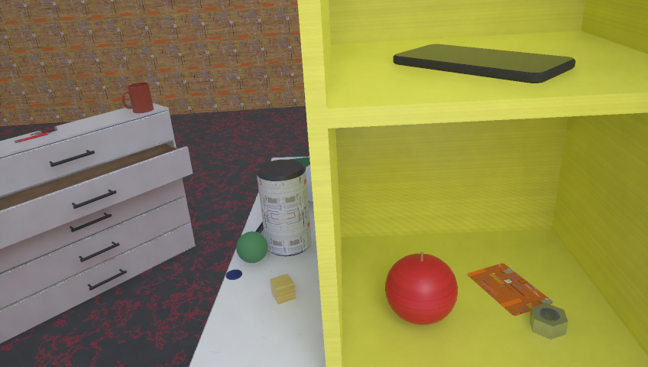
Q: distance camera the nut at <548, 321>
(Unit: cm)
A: 51.1
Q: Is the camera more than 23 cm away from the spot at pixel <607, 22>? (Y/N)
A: Y
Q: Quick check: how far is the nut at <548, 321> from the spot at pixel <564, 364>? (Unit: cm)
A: 4.4
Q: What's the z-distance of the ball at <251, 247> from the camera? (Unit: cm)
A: 67.2
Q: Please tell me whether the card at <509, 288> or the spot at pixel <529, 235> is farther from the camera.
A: spot at pixel <529, 235>
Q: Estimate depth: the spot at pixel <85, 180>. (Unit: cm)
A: 184.1
